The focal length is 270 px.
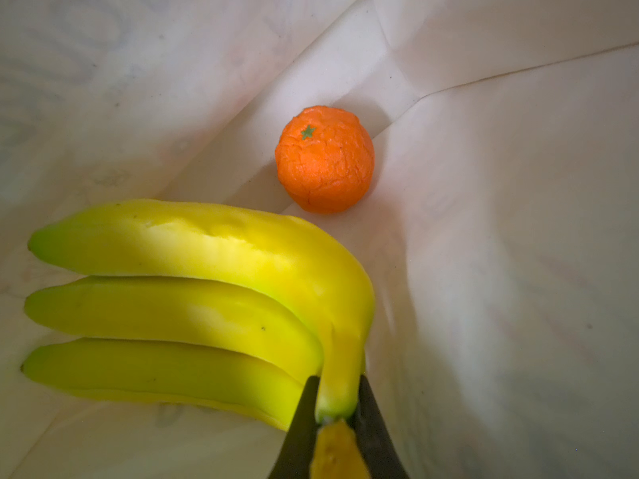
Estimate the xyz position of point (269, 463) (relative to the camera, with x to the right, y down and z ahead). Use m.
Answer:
(-0.025, 0.105, 0.139)

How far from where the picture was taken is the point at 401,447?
0.407 feet

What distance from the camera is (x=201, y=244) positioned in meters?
0.095

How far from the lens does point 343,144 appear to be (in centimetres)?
16.8

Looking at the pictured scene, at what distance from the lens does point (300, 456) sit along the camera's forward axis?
6.1 centimetres

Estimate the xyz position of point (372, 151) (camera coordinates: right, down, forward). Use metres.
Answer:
(0.037, -0.056, 0.181)

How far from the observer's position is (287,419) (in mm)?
121

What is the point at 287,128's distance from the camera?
0.578 feet

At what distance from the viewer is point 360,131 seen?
6.94 inches

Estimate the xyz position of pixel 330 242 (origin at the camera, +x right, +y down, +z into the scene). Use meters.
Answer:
(0.005, 0.001, 0.098)

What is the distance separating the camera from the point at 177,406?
0.546ft

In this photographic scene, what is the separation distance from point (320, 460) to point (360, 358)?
0.027m

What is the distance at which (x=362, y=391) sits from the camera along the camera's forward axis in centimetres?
8.2
